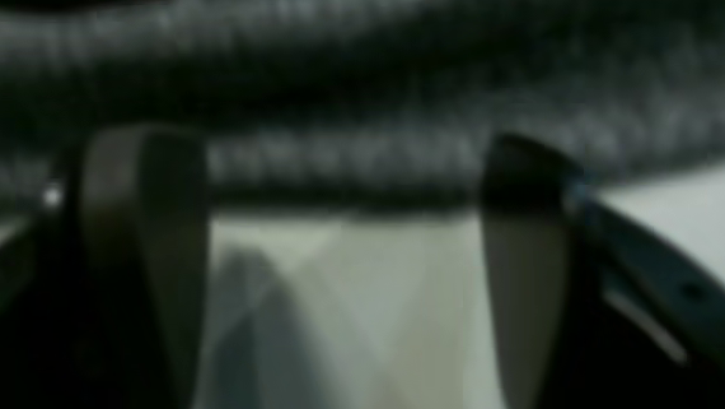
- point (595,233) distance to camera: 3.1 inches
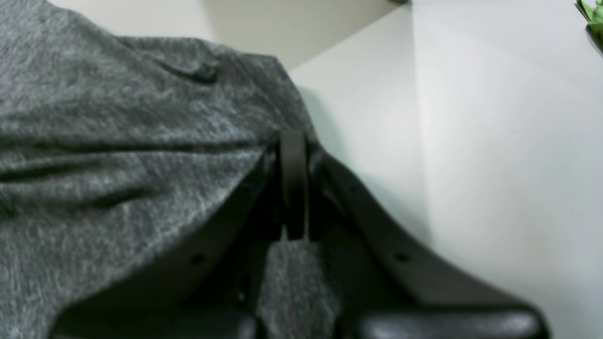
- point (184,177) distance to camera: 5.1 inches
